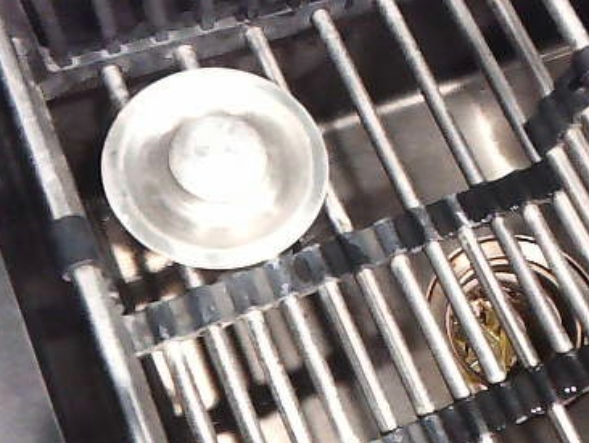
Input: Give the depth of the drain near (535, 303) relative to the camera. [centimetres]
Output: 29.4 centimetres
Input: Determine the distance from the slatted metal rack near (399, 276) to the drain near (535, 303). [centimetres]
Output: 5.8 centimetres
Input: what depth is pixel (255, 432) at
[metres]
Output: 0.267 metres
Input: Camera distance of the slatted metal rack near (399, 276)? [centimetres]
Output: 29.3 centimetres
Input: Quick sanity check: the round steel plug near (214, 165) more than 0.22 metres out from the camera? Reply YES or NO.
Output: YES
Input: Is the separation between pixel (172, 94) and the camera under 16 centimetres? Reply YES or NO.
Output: NO
